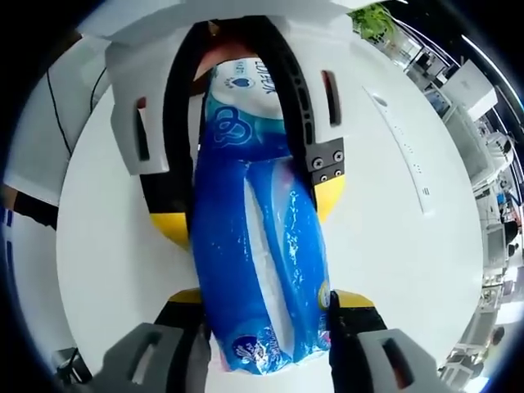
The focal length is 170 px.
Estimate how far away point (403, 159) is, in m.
0.215
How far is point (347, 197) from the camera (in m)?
0.172
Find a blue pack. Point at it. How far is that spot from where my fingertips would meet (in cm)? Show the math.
Where the fingertips would meet: pixel (284, 281), depth ≈ 12.8 cm
Blue pack: pixel (257, 243), depth ≈ 7.9 cm
Ahead = object depth - fingertip depth = 7.9 - 12.8 = -4.9 cm
Right of the fingertips ≈ -1.7 cm
Down from the fingertips ≈ -4.0 cm
Total distance = √(ahead² + right² + down²) = √((-4.9)² + (-1.7)² + (-4.0)²) = 6.5 cm
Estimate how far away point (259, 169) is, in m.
0.090
